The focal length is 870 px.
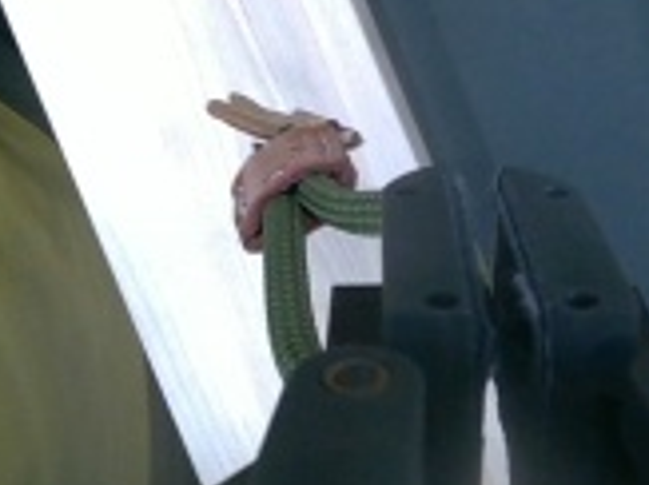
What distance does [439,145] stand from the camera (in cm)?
30.6

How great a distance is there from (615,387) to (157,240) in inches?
10.76

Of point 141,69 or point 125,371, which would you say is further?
point 125,371

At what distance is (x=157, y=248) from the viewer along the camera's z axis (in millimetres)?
334

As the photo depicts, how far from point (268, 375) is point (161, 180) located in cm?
8.4

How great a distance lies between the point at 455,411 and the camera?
0.079 metres

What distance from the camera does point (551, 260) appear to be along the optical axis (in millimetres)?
83

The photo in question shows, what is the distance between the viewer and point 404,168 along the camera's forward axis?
0.314 metres

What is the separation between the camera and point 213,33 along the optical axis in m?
0.316

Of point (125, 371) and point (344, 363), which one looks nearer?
point (344, 363)

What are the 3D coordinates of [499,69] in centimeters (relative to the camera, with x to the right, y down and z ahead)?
(6.2, -6.1, 29.9)

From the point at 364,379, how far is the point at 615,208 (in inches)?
9.89

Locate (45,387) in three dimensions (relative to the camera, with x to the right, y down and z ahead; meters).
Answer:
(-0.118, 0.062, 0.386)

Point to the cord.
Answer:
(284,284)

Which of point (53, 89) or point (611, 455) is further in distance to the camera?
point (53, 89)

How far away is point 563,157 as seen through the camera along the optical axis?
30.1cm

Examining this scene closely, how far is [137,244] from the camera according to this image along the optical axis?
0.335 meters

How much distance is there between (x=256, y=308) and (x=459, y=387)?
0.841ft
